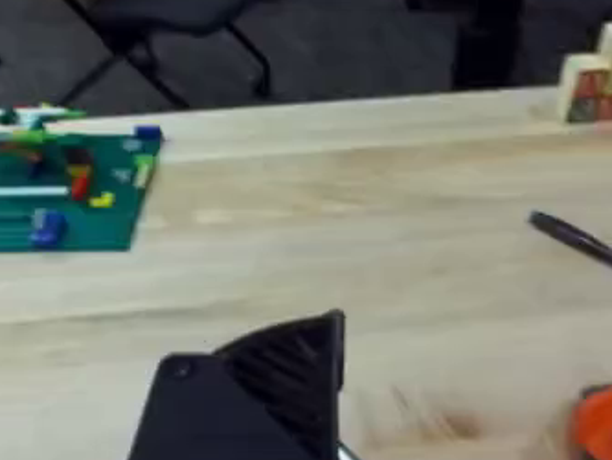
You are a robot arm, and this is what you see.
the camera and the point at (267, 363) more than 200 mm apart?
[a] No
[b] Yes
a
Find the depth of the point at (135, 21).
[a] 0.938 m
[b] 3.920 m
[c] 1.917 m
c
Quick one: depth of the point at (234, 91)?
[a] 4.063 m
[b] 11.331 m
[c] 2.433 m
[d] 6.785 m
c
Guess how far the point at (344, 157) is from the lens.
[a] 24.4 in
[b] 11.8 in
a
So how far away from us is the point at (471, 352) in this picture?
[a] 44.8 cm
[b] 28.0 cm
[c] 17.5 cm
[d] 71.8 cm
a
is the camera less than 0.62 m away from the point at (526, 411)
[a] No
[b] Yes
b
